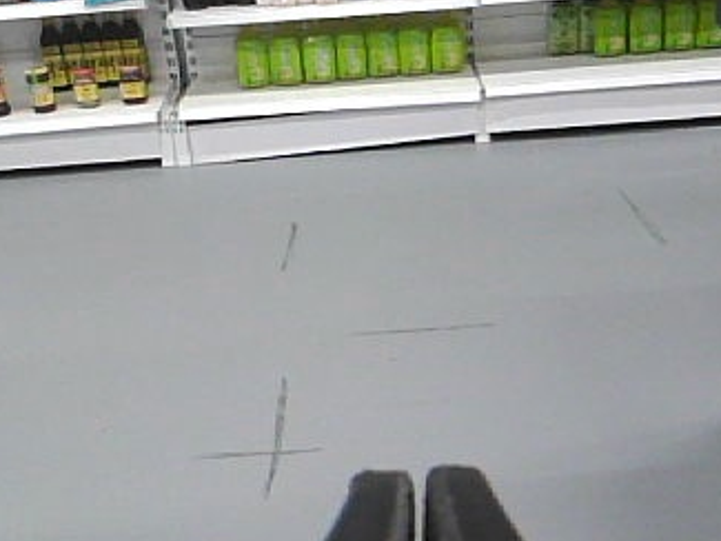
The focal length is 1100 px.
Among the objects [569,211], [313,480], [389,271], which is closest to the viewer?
[313,480]

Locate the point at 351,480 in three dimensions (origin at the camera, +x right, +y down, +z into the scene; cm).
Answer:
(-1.5, 33.5, 174.7)

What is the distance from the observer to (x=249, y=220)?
2.827 metres

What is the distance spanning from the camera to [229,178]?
10.308ft

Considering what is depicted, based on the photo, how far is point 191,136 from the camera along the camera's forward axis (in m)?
3.259

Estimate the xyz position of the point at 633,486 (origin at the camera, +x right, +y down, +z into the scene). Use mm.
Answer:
(416, 332, 1663)

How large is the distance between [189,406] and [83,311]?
0.526 meters

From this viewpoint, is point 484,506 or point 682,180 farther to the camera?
point 682,180

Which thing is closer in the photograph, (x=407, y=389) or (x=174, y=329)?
(x=407, y=389)

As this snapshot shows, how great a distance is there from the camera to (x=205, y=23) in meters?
3.203

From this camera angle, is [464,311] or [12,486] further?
[464,311]

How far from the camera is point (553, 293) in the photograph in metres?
2.296

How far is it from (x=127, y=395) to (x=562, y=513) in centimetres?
86.0

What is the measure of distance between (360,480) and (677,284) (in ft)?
7.572

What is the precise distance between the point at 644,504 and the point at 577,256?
0.924m

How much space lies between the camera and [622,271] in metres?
2.397

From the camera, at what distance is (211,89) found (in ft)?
11.331

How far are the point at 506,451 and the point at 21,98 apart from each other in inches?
88.92

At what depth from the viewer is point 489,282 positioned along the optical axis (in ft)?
7.768

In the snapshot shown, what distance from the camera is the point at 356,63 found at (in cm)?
337.9

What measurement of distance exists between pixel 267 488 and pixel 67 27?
7.037 ft

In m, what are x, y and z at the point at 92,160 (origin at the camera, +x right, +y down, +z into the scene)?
(-0.789, -0.322, 3.280)

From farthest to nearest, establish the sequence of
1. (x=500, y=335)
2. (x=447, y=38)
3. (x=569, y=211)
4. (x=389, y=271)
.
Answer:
(x=447, y=38), (x=569, y=211), (x=389, y=271), (x=500, y=335)
